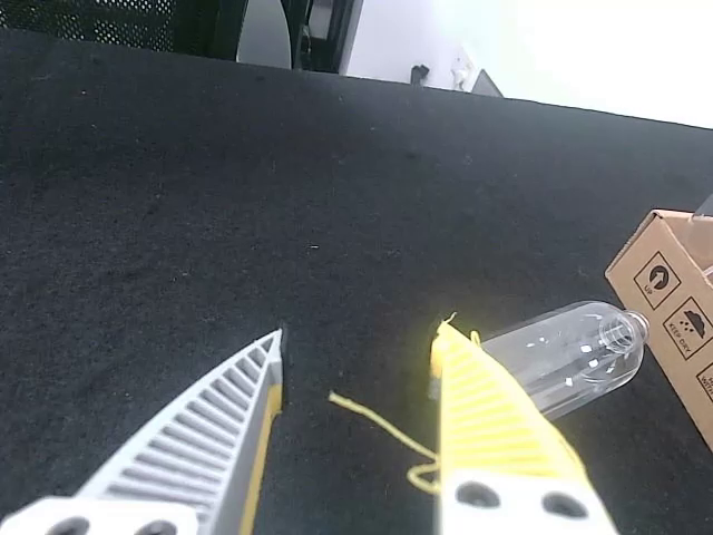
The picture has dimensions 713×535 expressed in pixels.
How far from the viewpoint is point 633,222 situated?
1.175ft

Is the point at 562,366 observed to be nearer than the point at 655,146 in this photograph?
Yes

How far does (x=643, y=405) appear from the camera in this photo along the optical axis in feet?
0.805

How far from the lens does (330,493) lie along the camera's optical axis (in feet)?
0.609

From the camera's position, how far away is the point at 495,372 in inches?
4.37

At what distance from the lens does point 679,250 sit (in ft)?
0.849

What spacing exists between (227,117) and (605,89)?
0.887 meters

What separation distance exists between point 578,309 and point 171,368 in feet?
0.667

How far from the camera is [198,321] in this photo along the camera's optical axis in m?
0.223

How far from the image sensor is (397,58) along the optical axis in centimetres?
175.3

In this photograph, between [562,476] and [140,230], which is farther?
[140,230]

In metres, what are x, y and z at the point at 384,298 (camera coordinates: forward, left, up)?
(0.257, -0.021, -0.019)

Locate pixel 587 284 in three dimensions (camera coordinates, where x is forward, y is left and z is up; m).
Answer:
(0.300, -0.145, -0.014)

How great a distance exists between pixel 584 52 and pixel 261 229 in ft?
3.302

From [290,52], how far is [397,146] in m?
0.361

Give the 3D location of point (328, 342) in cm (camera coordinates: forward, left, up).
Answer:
(23.0, 0.7, -3.7)

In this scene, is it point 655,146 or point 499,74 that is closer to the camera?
point 655,146

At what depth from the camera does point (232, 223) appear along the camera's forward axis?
26.9cm

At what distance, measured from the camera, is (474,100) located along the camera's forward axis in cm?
43.7

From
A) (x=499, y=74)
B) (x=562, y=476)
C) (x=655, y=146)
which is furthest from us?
(x=499, y=74)

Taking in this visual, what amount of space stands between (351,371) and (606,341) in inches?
5.07

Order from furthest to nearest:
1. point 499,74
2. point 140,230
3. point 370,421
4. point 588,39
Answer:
point 499,74 → point 588,39 → point 140,230 → point 370,421

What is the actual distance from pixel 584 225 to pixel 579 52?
86.2 cm
